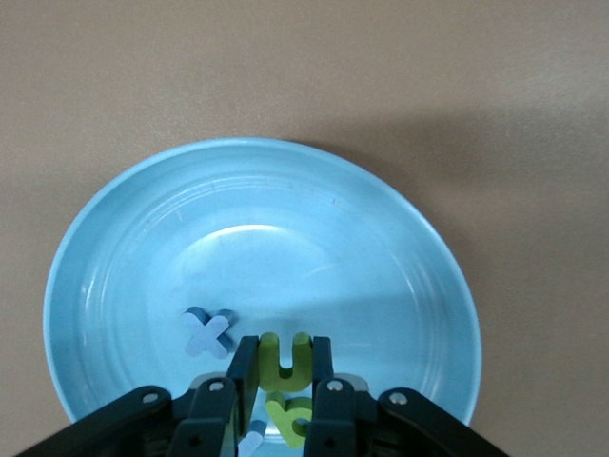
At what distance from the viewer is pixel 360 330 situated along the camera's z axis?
181 millimetres

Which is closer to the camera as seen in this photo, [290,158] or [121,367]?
[290,158]

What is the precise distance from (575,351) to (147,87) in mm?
239

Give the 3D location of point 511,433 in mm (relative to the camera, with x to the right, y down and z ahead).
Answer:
(106, 104, 189)

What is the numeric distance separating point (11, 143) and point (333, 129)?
159 millimetres

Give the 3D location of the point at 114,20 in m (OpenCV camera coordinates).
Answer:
(-0.087, -0.095, 0.164)

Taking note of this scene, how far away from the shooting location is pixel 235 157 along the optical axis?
0.155 meters

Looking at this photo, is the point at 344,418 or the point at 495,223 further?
the point at 495,223

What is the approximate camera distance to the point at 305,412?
0.609 ft

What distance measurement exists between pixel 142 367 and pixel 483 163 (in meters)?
0.198

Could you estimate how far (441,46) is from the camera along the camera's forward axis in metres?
0.153

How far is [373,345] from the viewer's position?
18.2 cm

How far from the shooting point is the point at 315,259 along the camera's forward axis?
0.574ft

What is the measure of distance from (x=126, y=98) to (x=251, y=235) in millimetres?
87

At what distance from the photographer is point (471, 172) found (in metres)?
0.163

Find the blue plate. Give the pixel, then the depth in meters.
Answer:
(381, 248), 0.167 meters

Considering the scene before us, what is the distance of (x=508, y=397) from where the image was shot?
0.185 metres

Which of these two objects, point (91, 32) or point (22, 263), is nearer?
point (91, 32)
